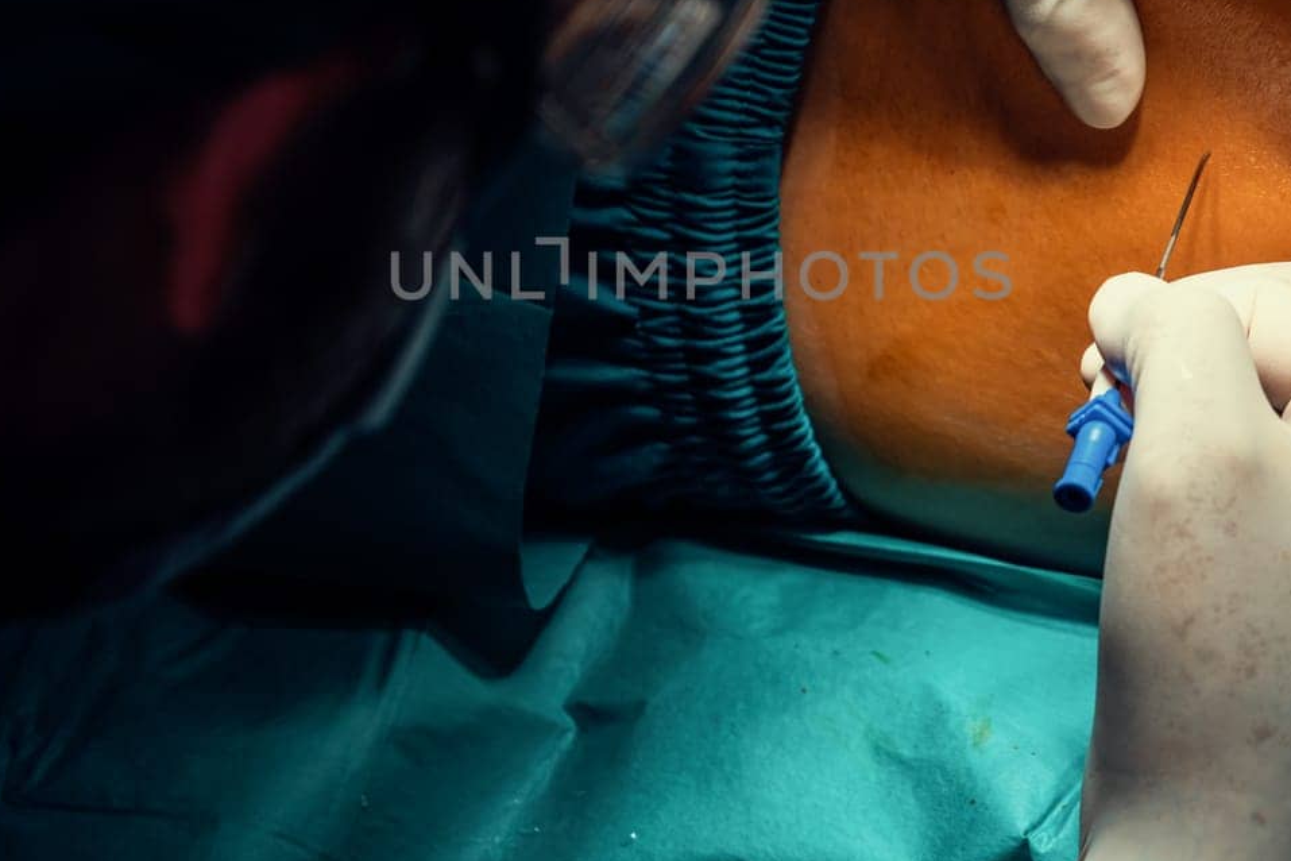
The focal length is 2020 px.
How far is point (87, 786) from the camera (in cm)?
54.0
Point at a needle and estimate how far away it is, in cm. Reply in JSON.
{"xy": [1106, 405], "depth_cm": 47.1}
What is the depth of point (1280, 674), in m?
0.435
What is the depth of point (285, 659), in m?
0.568
